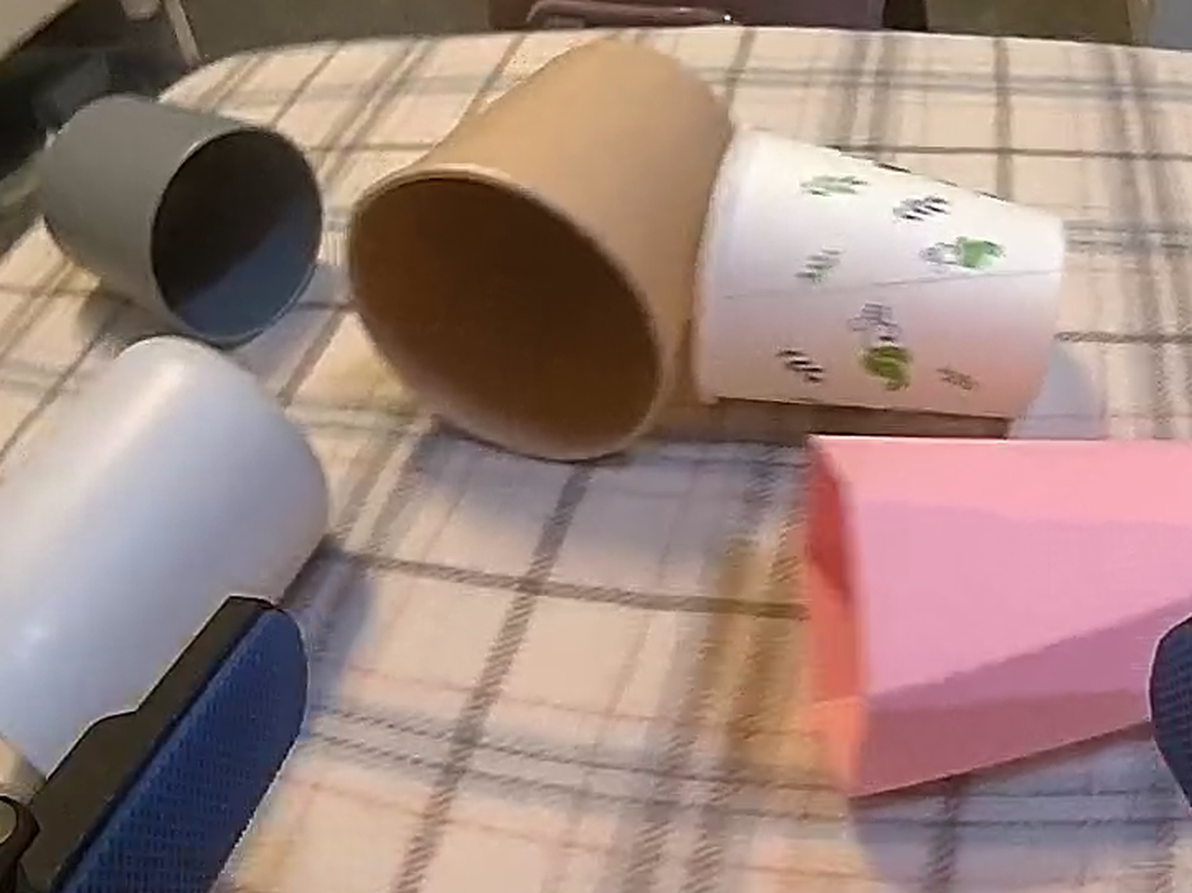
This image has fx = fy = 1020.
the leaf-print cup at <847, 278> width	6 cm
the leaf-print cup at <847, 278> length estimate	8 cm
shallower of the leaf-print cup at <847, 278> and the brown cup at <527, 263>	the leaf-print cup
